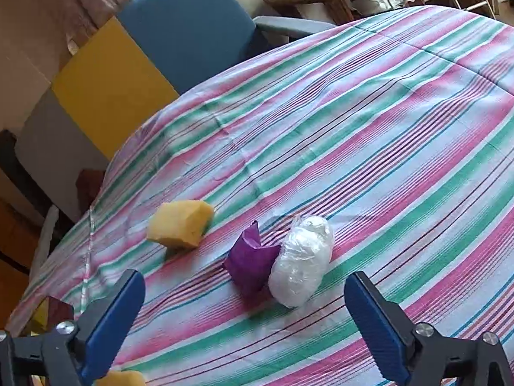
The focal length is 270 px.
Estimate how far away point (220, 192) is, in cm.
34.8
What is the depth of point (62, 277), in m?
0.48
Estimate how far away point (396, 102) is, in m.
0.27
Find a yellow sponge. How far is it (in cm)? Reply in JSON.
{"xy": [179, 223], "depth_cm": 30.0}
